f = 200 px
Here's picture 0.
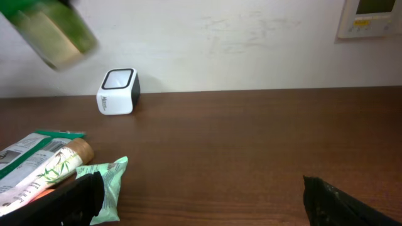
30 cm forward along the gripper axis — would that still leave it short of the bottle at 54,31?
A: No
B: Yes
A
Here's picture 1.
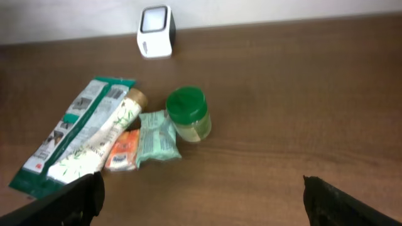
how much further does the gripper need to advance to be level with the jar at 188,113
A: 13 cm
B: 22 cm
B
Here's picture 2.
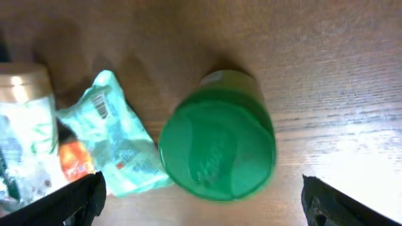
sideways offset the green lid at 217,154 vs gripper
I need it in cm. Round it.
right 1 cm
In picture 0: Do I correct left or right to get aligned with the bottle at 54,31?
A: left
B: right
A
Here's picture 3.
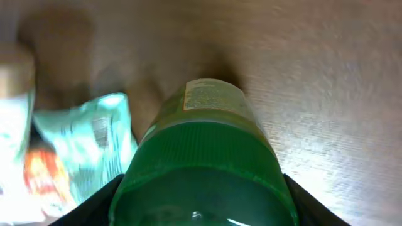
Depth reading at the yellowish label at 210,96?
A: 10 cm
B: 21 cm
A
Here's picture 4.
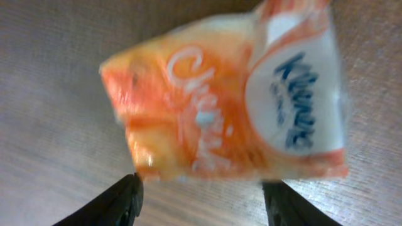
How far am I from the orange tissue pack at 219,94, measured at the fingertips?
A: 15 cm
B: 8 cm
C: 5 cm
C
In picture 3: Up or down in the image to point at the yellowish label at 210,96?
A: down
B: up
B
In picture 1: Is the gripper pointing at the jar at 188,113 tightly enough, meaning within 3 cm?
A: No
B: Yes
A
